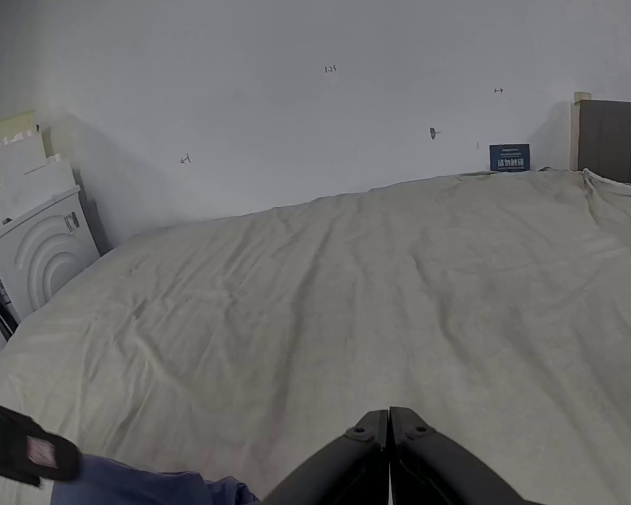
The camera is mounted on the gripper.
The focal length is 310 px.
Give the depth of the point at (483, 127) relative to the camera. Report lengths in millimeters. The point at (483, 127) sits about 973 millimeters away.
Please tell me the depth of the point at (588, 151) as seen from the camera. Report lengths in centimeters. The depth is 75.2 centimeters.
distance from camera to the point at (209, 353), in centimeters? The camera is 41.9 centimeters from the point at (209, 353).
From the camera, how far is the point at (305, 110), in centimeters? 106.4 centimeters, roughly.
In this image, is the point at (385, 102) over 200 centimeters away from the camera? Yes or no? No.
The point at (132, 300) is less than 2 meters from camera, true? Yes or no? Yes.
